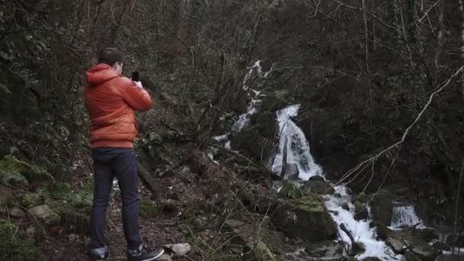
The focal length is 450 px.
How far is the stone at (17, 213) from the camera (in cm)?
416.4
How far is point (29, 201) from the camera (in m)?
4.44
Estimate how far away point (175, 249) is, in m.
4.76
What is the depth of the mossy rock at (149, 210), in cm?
642.2
